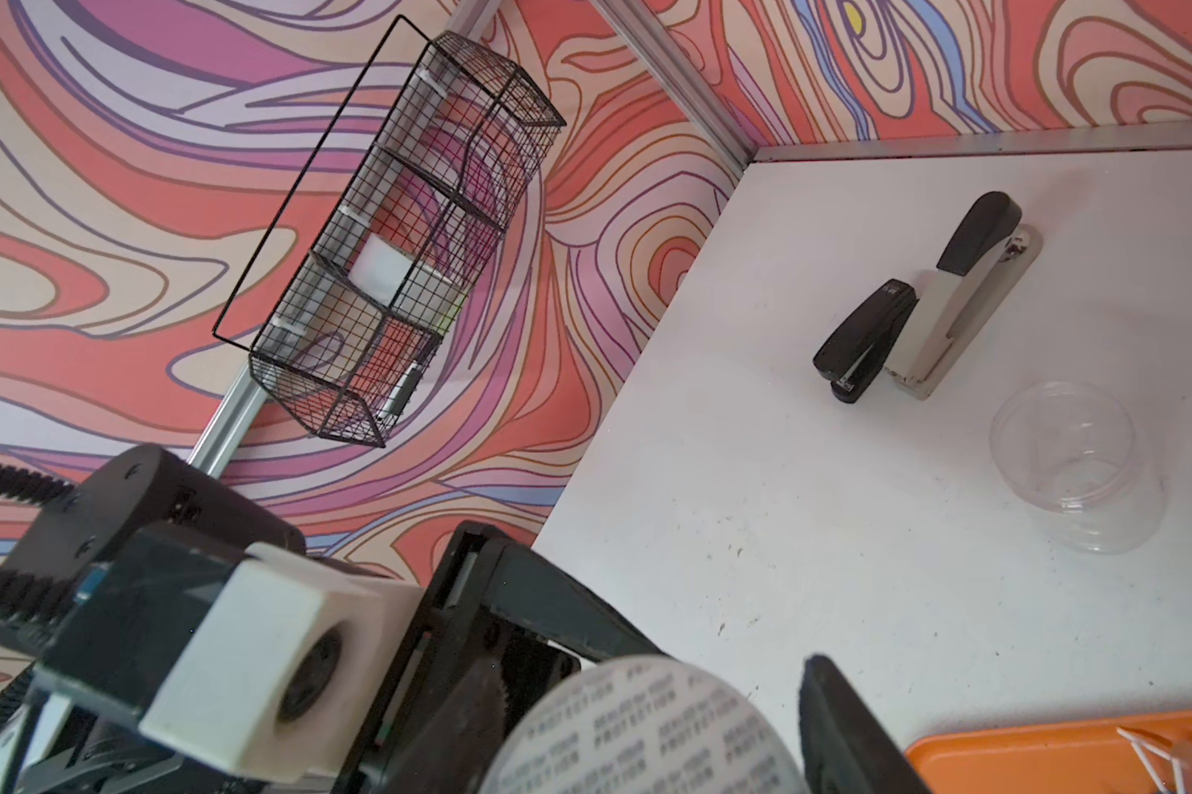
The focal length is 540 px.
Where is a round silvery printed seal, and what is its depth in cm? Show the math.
Position in the image: (646, 767)
Edge pixels: (494, 759), (793, 759)
Size in pixels = 793 - 494 = 299 px
Actual size: about 5.0 cm
Distance = focal length * actual size / size in pixels = 540 * 5.0 / 299 = 9.0 cm
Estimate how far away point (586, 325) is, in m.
0.772
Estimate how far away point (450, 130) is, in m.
0.599
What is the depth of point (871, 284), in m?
0.527
